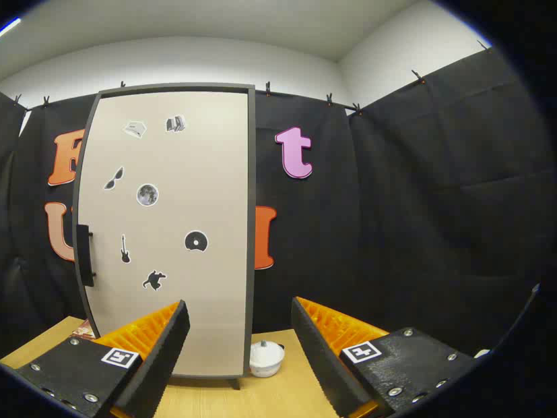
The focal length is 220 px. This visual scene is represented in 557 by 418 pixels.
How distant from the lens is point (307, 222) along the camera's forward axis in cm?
118.0

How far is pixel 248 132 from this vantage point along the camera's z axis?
0.432 meters

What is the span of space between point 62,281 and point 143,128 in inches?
41.92

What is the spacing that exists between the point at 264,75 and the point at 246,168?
1377mm

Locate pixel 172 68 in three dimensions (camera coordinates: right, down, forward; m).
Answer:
(-0.660, -1.097, 1.036)

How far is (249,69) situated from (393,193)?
4.442 ft

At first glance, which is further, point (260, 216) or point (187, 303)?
point (260, 216)

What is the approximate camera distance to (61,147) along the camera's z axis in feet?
2.067

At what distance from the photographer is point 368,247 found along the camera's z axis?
3.743ft

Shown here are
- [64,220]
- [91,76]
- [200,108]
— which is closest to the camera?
[200,108]

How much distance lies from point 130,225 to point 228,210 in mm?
207

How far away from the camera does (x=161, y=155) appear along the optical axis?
1.243ft

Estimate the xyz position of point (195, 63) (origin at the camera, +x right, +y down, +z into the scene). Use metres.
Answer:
(-0.519, -1.183, 1.114)

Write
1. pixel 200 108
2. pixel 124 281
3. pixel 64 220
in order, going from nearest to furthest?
1. pixel 124 281
2. pixel 200 108
3. pixel 64 220

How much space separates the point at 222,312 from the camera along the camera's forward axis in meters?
0.406

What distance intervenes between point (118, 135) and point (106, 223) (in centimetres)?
22.2

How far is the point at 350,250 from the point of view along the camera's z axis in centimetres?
125.6

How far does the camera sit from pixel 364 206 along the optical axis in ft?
3.957

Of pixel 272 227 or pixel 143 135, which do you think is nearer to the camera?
pixel 143 135

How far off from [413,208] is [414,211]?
0.57 inches

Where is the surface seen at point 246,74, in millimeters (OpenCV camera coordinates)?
(-174, -1104, 1272)

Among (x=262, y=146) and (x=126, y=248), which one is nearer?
(x=126, y=248)

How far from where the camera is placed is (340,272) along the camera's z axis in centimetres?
124.1
